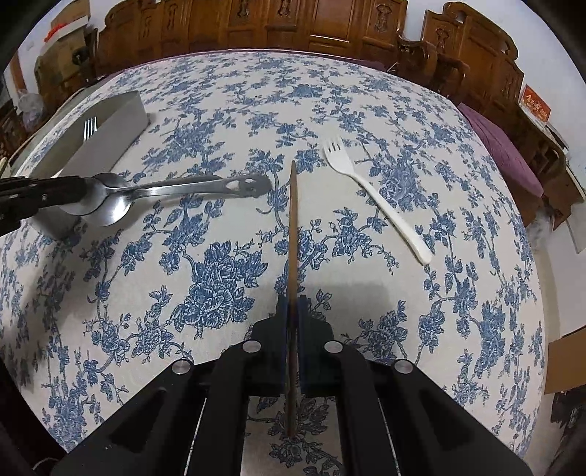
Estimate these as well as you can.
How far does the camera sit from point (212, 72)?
13.2 inches
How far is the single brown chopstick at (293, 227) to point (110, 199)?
5.9 inches
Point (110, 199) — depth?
5.3 inches
